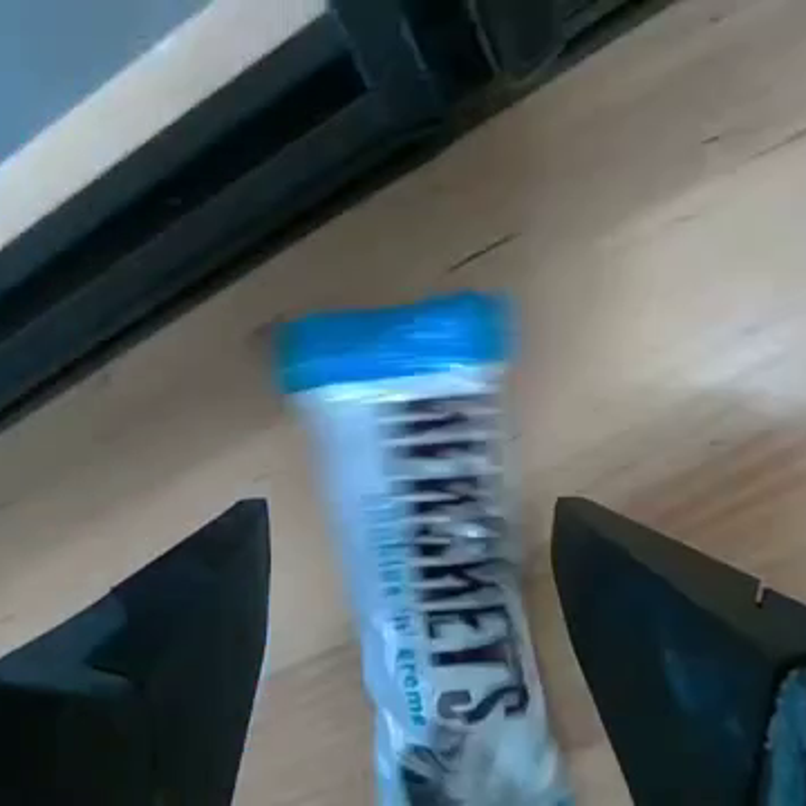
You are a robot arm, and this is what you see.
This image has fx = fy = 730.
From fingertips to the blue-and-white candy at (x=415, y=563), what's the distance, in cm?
Estimated at 0.6 cm.

